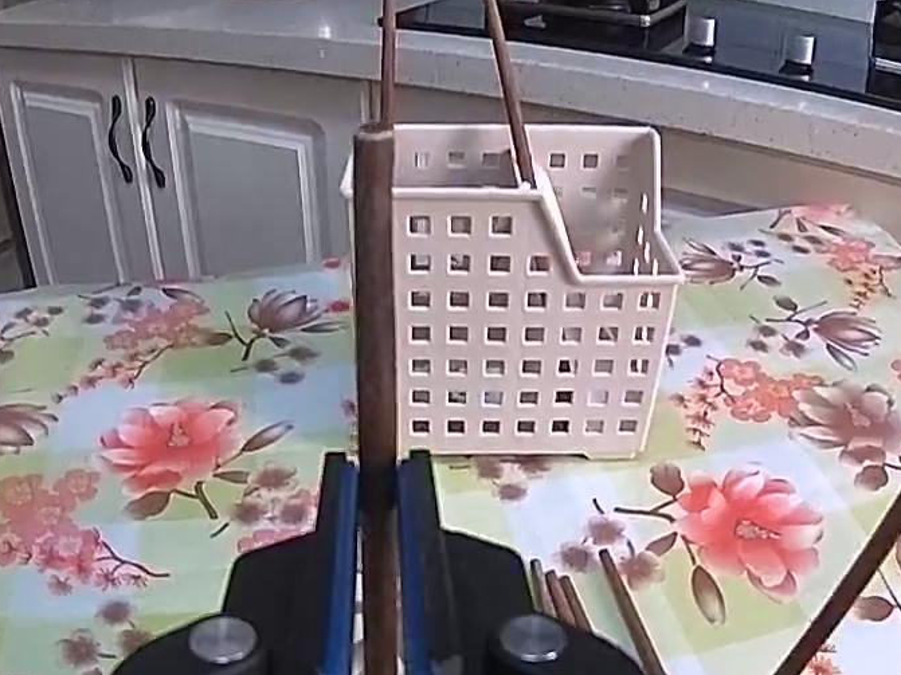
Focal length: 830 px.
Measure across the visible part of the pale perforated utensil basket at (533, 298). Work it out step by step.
True size ≈ 16.2 cm
Opposite edges: (534, 453), (536, 124)
Size in the image = √((536 - 534)² + (453 - 124)²) = 329 px
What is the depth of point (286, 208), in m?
1.019
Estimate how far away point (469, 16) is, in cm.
90.0
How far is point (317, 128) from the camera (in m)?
0.938
